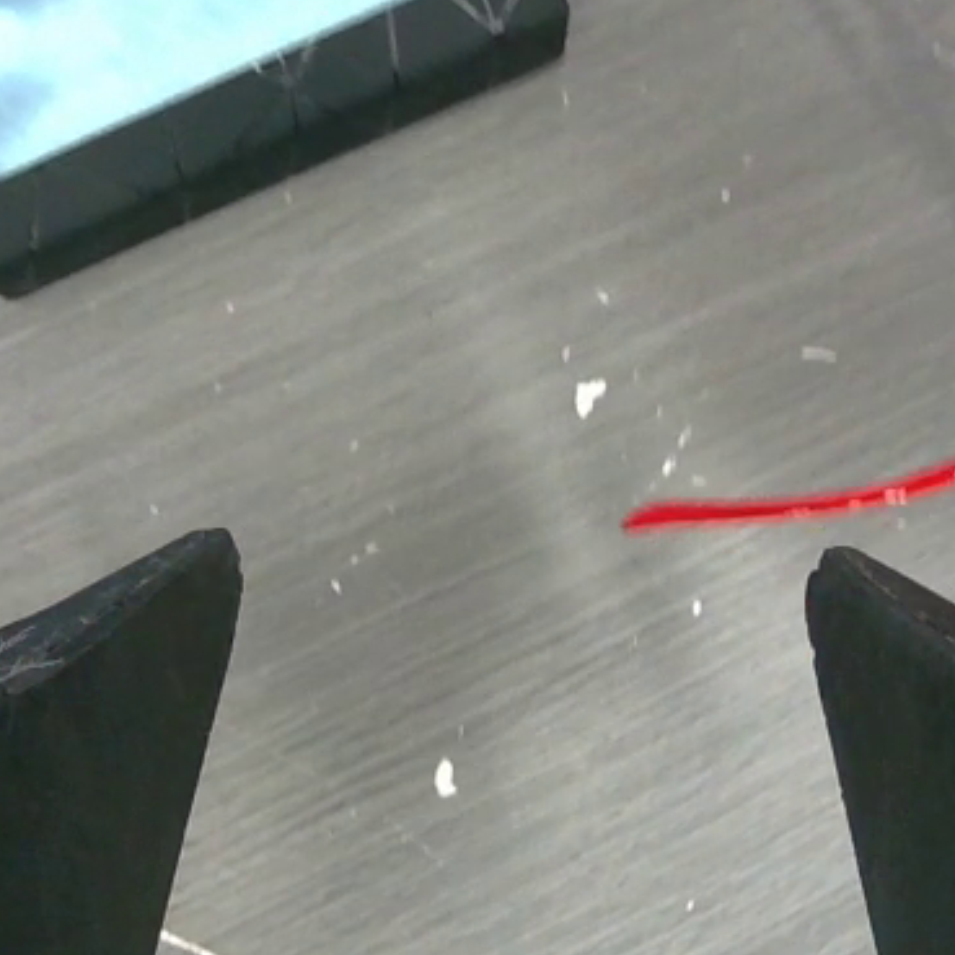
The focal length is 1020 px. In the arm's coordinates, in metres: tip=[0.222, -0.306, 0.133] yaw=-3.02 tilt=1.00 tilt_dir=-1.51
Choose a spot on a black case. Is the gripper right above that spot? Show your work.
Black case: pixel (474, 32)
Going straight down, the gripper lands at: (483, 567)
Offset right in the image ≈ -0.005 m
Offset up in the image ≈ 0.129 m
Image right, in the arm's axes = (cos(yaw), sin(yaw)) = (cos(-3.02), sin(-3.02)) = (-0.993, -0.121)
Image up, in the arm's axes = (-sin(yaw), cos(yaw)) = (0.121, -0.993)
Move = offset right × image right + offset up × image up = -0.005 × (-0.993, -0.121) + 0.129 × (0.121, -0.993) = (0.021, -0.127) m
Target = tip + move = (0.222, -0.306) + (0.021, -0.127) = (0.243, -0.433) m
Distance to move = √(0.021² + (-0.127)²) = 0.129 m
Lined up (within 0.02 m)? 0.129 ≥ 0.02, so no
